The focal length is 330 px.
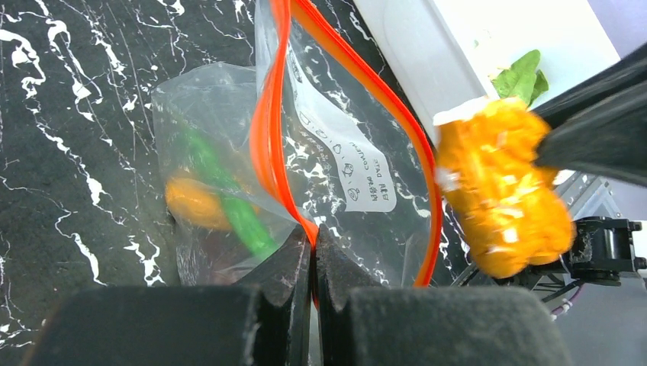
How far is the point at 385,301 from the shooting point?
33mm

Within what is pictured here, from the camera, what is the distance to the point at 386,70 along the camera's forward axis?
0.514 metres

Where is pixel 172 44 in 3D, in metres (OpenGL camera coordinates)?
(-0.175, 0.170, -0.394)

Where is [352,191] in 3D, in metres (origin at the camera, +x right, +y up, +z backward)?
(0.047, -0.008, -0.442)

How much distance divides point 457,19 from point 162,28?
50.8 centimetres

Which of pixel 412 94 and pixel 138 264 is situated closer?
pixel 138 264

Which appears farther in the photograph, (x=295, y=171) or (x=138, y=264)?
(x=295, y=171)

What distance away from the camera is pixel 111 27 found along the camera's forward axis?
0.371 meters

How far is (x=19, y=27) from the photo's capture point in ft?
1.104

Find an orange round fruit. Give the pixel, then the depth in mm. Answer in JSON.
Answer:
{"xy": [194, 201], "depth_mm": 339}

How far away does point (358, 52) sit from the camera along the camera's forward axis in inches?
19.70

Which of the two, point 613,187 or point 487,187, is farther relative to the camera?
point 613,187

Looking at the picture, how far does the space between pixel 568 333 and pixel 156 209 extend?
0.651m

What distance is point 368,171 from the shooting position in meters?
0.459

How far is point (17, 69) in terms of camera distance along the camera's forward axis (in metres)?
0.328

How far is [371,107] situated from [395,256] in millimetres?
216

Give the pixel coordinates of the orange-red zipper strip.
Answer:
(269, 137)

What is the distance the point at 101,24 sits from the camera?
1.206 feet

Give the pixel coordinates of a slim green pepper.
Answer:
(230,198)

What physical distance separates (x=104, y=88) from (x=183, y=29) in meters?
0.121
